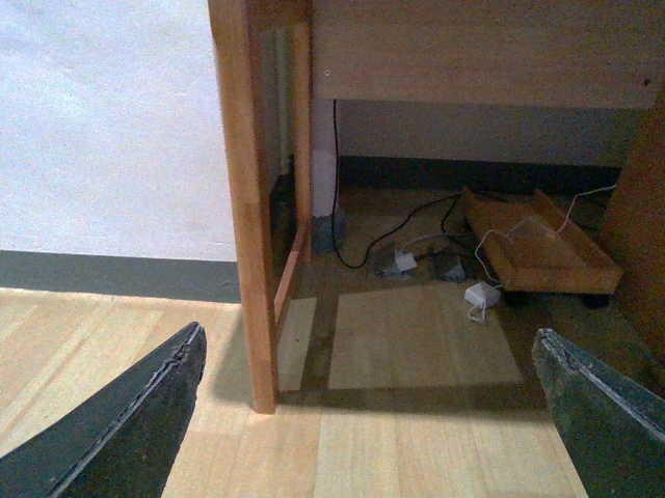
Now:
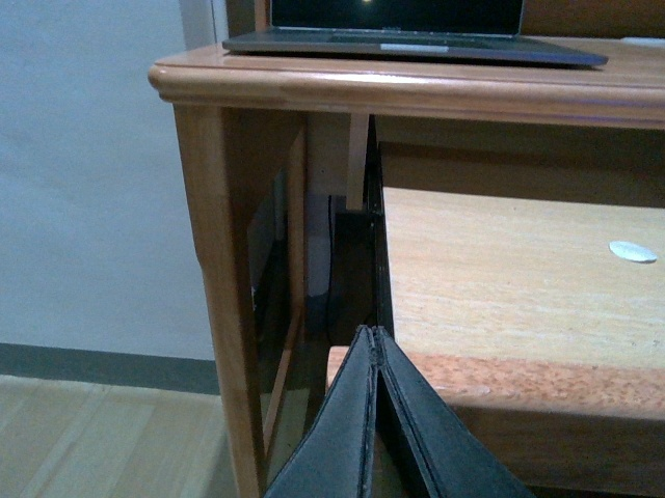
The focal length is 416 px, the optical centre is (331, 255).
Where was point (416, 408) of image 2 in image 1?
on the gripper
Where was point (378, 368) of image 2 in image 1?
on the gripper
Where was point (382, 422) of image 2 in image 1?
on the gripper
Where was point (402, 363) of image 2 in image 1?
on the gripper
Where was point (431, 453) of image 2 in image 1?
on the gripper
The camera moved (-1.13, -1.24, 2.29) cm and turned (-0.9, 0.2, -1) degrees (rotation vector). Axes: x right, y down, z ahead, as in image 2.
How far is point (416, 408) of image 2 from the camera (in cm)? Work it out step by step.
Match in image 1: it moves with the camera, so can't triangulate
Estimated depth ≈ 7.2 cm
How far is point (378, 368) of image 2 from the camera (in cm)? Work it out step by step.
Match in image 1: it moves with the camera, so can't triangulate
Estimated depth ≈ 8.2 cm
